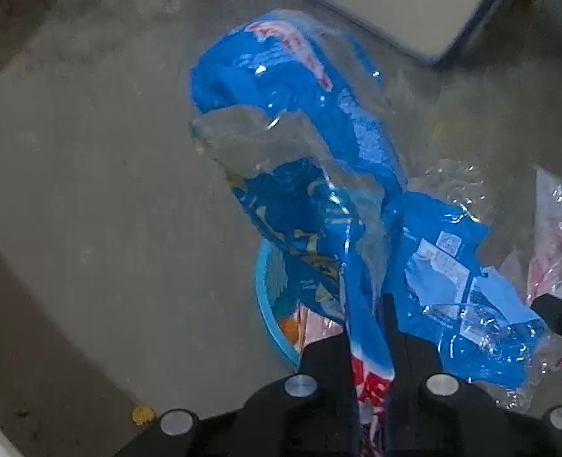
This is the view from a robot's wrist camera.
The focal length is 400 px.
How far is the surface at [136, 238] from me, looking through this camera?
Approx. 26.2 inches
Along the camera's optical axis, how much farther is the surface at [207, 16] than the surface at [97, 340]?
Approx. 16.6 inches
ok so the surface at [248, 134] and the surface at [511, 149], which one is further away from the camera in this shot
The surface at [511, 149]
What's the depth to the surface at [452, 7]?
Approx. 36.0 inches
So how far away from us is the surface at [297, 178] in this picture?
Approx. 3.9 inches
